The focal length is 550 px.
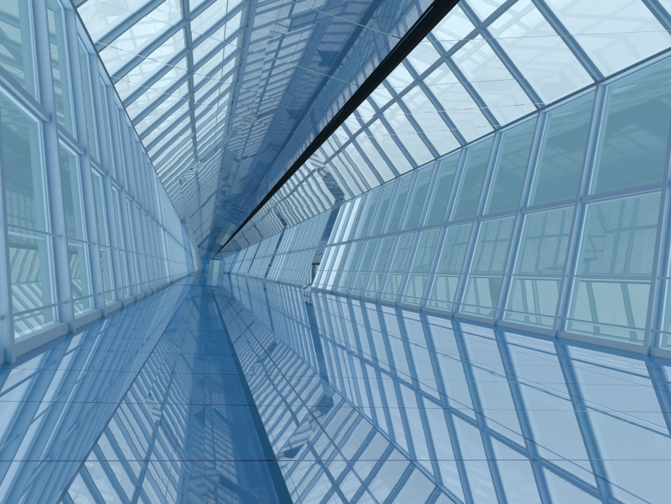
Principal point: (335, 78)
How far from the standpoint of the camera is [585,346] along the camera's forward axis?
7.55 metres

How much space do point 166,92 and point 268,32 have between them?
504cm

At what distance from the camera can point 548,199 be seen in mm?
39369

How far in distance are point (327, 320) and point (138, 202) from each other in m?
8.36

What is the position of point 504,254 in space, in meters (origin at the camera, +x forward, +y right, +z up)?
(34.99, 10.64, -11.09)

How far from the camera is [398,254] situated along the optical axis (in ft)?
111

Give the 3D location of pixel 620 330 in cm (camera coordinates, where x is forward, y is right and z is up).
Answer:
(3838, 1974, -1738)

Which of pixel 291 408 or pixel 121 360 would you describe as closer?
pixel 291 408

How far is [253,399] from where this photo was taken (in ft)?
10.6

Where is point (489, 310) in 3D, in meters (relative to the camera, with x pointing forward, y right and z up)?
(32.81, 9.13, -13.65)

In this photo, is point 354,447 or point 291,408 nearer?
point 354,447

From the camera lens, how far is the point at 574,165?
42.1m

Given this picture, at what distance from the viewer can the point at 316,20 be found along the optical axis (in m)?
7.08

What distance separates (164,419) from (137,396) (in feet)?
1.77

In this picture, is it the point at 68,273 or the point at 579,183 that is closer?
the point at 68,273

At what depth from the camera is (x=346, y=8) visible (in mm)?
6614

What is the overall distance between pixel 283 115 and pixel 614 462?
926 centimetres

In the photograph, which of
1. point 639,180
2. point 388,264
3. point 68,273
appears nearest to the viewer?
point 68,273

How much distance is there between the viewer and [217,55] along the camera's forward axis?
9141mm

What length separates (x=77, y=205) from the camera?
17.9 meters

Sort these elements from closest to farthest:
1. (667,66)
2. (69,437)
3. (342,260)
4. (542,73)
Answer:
(69,437), (542,73), (342,260), (667,66)

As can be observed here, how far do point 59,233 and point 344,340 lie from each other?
11.2 ft

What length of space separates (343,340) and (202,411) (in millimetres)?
3879
